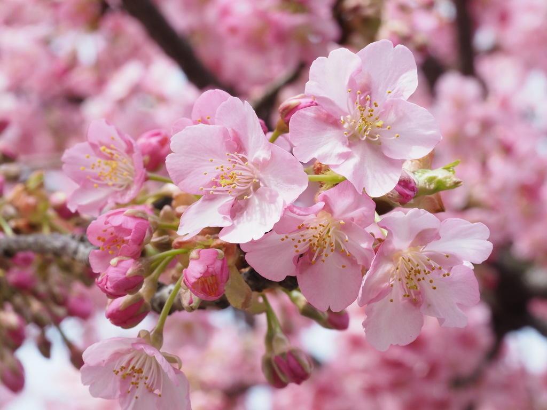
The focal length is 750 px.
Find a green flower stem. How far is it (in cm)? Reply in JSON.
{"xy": [166, 308], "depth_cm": 17.3}
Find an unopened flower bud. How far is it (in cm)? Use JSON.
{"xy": [206, 273], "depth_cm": 15.6}
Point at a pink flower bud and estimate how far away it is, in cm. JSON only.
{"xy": [117, 236], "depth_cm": 17.1}
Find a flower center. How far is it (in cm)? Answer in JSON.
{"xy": [320, 237], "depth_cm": 16.4}
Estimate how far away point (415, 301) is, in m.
0.167
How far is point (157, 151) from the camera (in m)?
0.195
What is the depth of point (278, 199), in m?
0.158
